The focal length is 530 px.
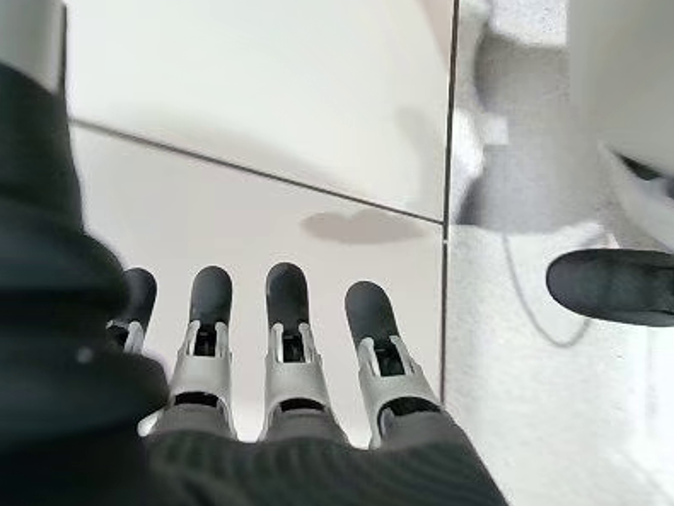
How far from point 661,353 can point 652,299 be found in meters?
0.05

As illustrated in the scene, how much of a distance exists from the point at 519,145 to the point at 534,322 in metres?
0.18

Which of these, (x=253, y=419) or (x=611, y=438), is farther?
(x=611, y=438)

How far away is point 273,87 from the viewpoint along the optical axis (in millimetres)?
294

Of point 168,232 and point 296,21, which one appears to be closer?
point 168,232

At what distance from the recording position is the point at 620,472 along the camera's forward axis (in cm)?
57.0

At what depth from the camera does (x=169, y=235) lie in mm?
228

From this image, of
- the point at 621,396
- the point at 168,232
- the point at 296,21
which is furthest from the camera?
the point at 621,396

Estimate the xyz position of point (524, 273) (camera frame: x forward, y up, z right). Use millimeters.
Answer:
(607, -16, 185)

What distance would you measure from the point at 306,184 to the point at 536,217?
0.35 m

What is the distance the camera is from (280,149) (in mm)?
304

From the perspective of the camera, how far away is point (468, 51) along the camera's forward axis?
2.090ft

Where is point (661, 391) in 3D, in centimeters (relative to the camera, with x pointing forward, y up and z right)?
(56.2, -11.3, 27.3)

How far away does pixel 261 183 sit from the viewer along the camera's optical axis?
0.29 metres

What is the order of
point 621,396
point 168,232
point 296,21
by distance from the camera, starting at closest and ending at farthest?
point 168,232 → point 296,21 → point 621,396

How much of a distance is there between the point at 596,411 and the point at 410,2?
1.341 ft

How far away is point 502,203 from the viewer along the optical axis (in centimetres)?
61.7

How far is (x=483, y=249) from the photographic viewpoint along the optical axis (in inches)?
24.43

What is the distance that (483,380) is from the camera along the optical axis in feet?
2.02

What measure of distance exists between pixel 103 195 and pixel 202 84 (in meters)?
0.08

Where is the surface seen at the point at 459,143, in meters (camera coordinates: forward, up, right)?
(0.636, 0.126, 0.137)

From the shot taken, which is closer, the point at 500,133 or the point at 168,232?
the point at 168,232

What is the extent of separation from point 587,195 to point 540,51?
161 millimetres
